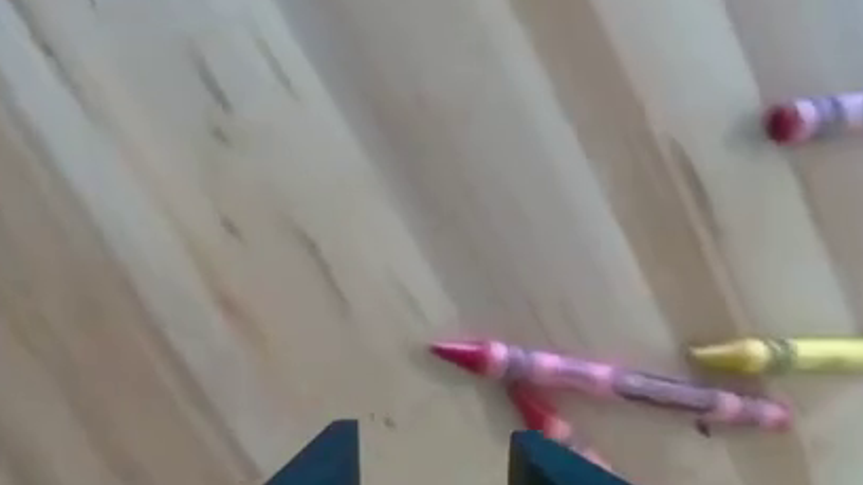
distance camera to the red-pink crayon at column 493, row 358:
6.4 inches.
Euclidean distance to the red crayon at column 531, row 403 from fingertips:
2.4 inches.
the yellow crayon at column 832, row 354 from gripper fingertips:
4.8 inches.
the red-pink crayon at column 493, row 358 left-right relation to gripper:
Right.
